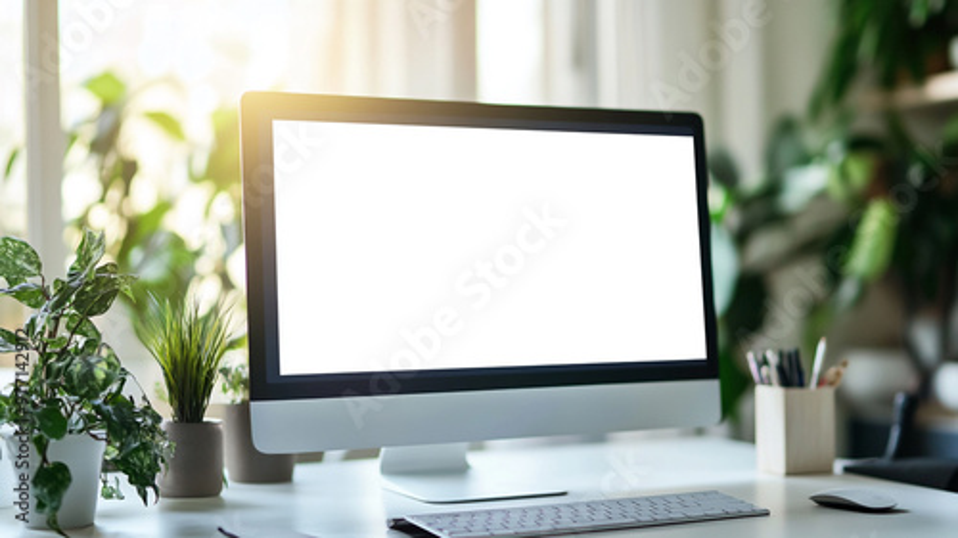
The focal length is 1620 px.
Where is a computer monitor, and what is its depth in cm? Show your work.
Pixel: (472, 276)
Edge pixels: (250, 272), (709, 284)
Size in pixels = √((709 − 250)² + (284 − 272)²) = 459 px
Real size ≈ 53.6 cm
Depth = focal length × real size ÷ size in pixels = 1620 × 53.6 ÷ 459 = 189.2 cm
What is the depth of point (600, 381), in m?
1.93
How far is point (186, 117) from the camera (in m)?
2.44
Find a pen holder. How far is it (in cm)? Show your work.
Pixel: (796, 429)
Edge pixels: (784, 387), (803, 471)
Size in pixels = √((803 − 784)² + (471 − 387)²) = 86 px
Real size ≈ 10.7 cm
Depth = focal length × real size ÷ size in pixels = 1620 × 10.7 ÷ 86 = 201.6 cm
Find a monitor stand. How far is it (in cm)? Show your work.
Pixel: (449, 475)
Edge pixels: (380, 464), (562, 494)
Size in pixels = √((562 − 380)² + (494 − 464)²) = 184 px
Real size ≈ 22.4 cm
Depth = focal length × real size ÷ size in pixels = 1620 × 22.4 ÷ 184 = 197.2 cm
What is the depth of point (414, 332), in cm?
185.4
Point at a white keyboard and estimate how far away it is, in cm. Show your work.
Pixel: (585, 517)
Edge pixels: (397, 525), (765, 510)
Size in pixels = √((765 − 397)² + (525 − 510)²) = 368 px
Real size ≈ 38.6 cm
Depth = focal length × real size ÷ size in pixels = 1620 × 38.6 ÷ 368 = 169.9 cm
